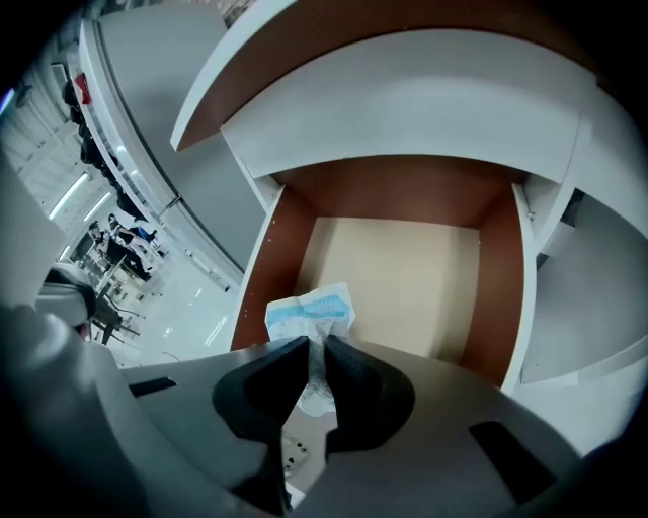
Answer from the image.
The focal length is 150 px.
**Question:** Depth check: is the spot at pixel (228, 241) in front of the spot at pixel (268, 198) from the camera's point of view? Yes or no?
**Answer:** No

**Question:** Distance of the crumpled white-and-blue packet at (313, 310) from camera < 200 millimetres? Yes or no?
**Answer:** Yes

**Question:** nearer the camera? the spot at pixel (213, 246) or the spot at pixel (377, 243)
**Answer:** The spot at pixel (377, 243)

